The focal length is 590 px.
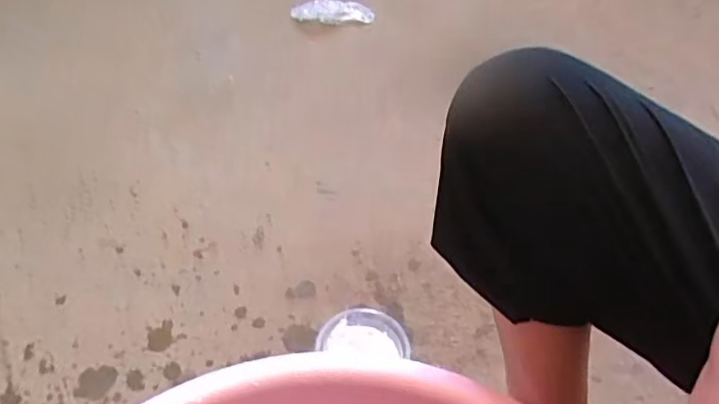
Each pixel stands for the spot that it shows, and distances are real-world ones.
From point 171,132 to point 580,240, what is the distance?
75.5cm

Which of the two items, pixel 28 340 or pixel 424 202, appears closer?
pixel 28 340

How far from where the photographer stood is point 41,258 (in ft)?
2.720

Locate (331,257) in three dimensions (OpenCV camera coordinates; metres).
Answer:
(-0.041, 0.079, 0.848)

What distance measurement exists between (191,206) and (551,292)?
610mm

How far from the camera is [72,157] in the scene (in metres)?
0.947

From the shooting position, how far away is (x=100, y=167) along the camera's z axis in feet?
3.061

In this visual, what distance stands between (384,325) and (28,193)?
580 millimetres

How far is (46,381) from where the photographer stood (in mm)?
725

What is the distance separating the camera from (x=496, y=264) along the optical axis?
467mm

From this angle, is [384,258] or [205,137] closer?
[384,258]

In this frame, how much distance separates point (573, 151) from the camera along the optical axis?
1.375 feet

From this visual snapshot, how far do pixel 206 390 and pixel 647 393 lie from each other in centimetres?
54.2

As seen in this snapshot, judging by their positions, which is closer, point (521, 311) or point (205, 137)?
point (521, 311)

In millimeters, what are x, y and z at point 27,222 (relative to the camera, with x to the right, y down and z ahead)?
(-482, 30, 861)

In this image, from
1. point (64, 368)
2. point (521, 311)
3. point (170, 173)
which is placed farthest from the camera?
point (170, 173)

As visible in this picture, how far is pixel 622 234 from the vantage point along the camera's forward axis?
0.421m

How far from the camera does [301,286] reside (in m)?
0.819

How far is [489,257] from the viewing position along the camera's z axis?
1.538ft

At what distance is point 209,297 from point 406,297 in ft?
0.882

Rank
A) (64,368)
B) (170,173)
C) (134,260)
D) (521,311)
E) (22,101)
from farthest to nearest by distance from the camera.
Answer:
1. (22,101)
2. (170,173)
3. (134,260)
4. (64,368)
5. (521,311)

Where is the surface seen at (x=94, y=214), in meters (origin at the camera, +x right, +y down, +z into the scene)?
(-0.396, 0.019, 0.887)

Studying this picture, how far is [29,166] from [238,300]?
42.5 centimetres
